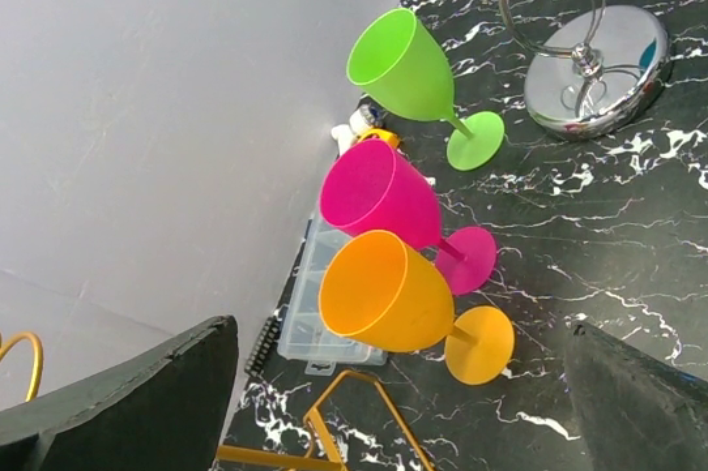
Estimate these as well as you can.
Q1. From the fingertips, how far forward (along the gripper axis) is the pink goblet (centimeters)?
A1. 23.7 centimetres.

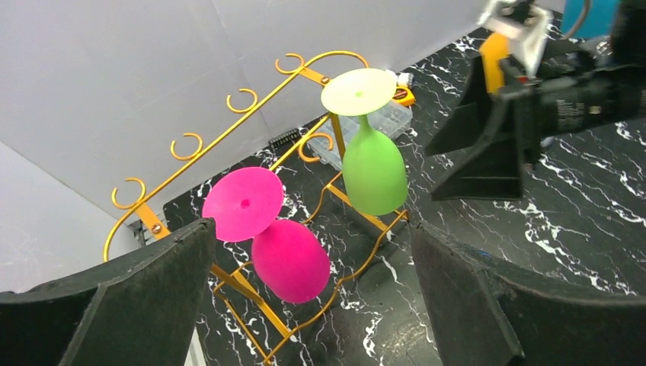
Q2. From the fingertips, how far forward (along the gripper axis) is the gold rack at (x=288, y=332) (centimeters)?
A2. 6.7 centimetres.

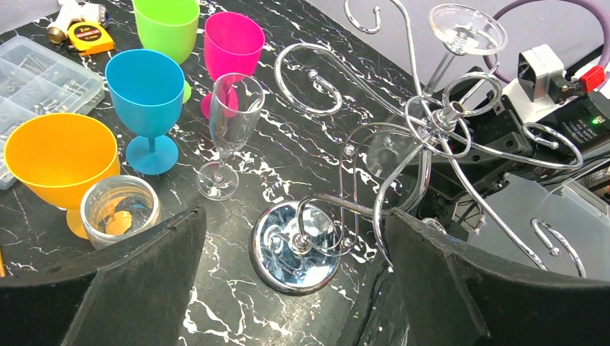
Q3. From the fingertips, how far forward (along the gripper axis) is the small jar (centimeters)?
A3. 8.2 centimetres.

